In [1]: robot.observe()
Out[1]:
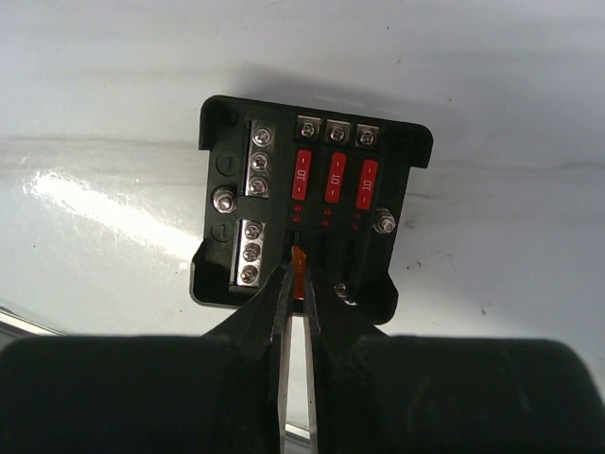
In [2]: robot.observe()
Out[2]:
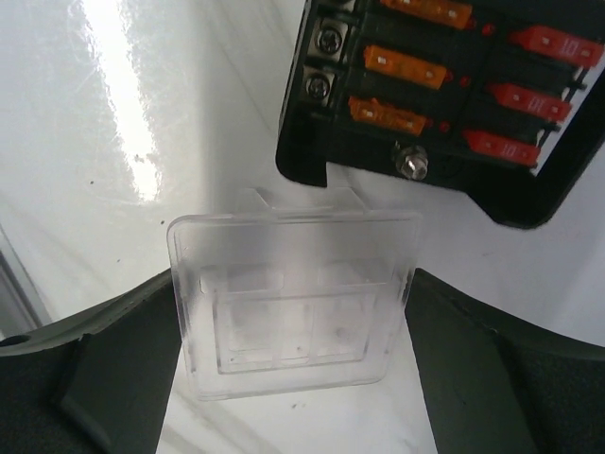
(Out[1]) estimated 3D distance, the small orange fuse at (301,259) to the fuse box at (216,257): 3.8cm
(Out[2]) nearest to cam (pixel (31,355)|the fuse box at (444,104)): Pixel (31,355)
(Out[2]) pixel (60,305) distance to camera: 16.6cm
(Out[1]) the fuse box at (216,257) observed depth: 16.1cm
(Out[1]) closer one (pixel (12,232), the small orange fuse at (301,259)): The small orange fuse at (301,259)
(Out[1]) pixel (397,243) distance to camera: 18.7cm
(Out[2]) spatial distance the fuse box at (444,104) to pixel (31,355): 10.3cm
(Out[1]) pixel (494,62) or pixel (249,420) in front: Pixel (249,420)
